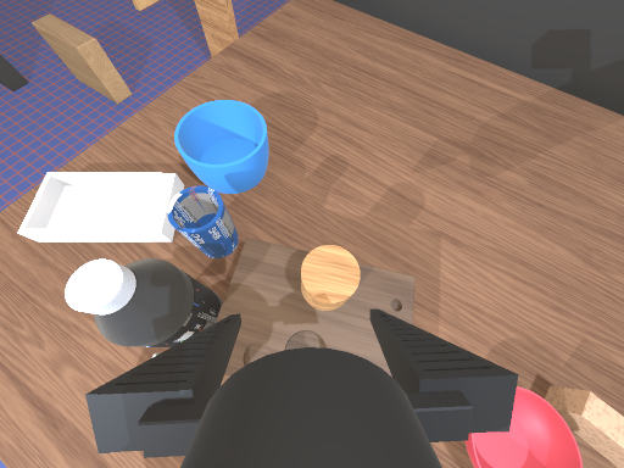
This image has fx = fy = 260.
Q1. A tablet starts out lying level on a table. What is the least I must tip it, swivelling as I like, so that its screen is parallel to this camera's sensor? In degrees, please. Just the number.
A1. 24

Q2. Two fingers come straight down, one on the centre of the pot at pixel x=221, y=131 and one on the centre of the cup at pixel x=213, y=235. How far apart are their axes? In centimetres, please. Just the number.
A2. 11.6

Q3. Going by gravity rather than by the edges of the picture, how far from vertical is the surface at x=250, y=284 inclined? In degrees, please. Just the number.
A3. 90

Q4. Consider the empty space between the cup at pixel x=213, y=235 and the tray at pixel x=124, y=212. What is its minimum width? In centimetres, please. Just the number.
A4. 3.3

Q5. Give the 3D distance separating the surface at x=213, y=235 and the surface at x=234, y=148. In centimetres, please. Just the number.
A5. 17.3

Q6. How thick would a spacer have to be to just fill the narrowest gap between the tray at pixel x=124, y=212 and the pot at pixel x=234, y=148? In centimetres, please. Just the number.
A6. 1.9

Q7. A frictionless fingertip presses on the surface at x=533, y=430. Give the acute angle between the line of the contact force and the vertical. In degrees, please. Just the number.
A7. 38

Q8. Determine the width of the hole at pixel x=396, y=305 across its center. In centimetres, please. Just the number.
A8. 1.1

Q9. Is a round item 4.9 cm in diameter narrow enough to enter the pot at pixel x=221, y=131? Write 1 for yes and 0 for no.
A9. 1

